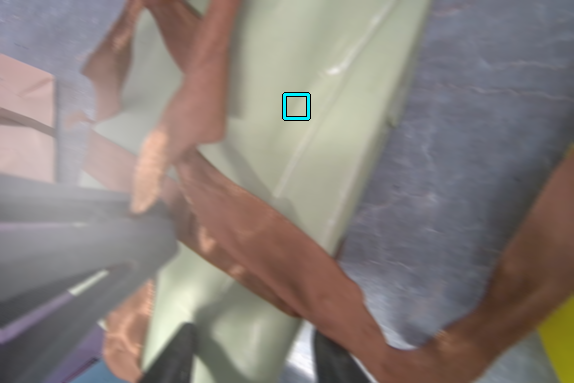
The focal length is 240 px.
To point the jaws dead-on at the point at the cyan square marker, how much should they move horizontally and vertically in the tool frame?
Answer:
Approximately 1.3cm right and 7.9cm up.
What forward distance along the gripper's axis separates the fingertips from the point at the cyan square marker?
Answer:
1.9cm more.
